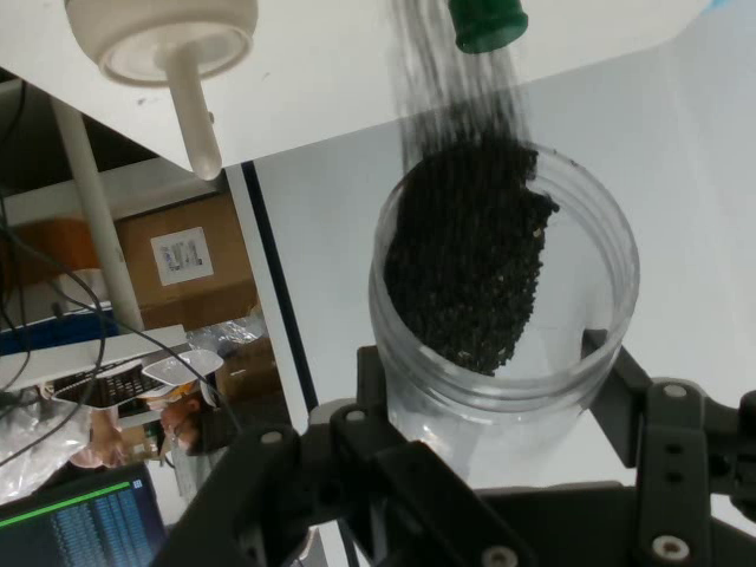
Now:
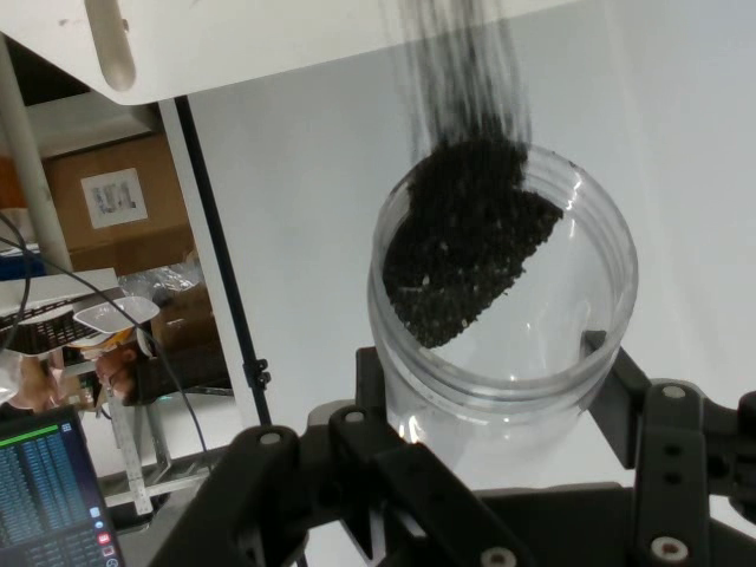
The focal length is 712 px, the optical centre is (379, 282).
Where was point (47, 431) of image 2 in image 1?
[119, 488]
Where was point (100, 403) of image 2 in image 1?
[164, 452]
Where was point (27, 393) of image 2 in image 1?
[96, 445]
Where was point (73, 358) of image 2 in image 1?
[139, 407]
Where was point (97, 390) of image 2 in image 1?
[161, 439]
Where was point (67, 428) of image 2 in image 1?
[138, 484]
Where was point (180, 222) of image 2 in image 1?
[244, 277]
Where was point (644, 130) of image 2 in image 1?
[709, 174]
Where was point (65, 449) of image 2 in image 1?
[136, 505]
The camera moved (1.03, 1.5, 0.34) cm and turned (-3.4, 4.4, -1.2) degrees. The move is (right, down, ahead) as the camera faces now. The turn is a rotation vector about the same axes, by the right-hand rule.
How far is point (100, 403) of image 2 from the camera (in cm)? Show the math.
Match in image 1: (164, 452)
Lens distortion: small
Corrected for the turn = (164, 452) rotated by (3.4, -4.4, 1.2) degrees = (103, 407)
Disparity in y = 407 - 403 = 4 px, too small to triangulate
Depth by eye ~ 380.4 cm
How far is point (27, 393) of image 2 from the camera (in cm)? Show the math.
Match in image 1: (96, 445)
Lens distortion: small
Corrected for the turn = (96, 445) rotated by (3.4, -4.4, 1.2) degrees = (31, 399)
Disparity in y = 399 - 393 = 6 px, too small to triangulate
Depth by eye ~ 222.6 cm
